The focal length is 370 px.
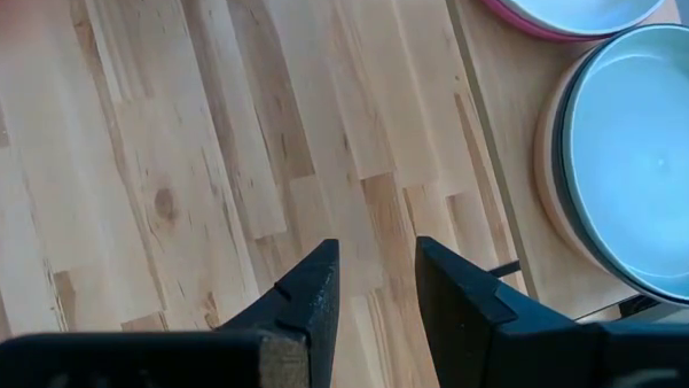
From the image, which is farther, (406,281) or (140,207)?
(406,281)

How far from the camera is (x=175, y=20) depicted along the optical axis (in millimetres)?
375

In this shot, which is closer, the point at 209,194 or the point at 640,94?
the point at 640,94

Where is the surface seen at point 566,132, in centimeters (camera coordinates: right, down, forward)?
(14.2, -3.9, 23.6)

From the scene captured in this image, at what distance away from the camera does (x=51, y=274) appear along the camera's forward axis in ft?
1.130

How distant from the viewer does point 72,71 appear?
355mm

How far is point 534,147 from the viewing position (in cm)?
27.1

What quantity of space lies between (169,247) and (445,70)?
35.8cm

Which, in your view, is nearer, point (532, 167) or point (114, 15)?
point (532, 167)

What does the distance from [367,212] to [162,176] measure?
0.214 m

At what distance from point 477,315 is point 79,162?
0.405m

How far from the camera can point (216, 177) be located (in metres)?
0.377

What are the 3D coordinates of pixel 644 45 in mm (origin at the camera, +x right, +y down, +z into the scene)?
(213, -106, 262)

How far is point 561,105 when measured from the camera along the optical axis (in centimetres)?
24.9

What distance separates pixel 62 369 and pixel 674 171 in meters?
0.364

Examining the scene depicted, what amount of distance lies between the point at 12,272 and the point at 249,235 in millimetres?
217

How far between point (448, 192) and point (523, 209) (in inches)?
5.95

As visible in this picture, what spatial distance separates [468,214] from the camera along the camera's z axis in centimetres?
42.8

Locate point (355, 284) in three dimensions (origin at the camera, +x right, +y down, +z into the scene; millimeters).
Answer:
(12, 97, 400)

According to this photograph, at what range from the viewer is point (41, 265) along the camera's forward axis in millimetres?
343

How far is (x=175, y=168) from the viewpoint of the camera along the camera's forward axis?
1.214ft
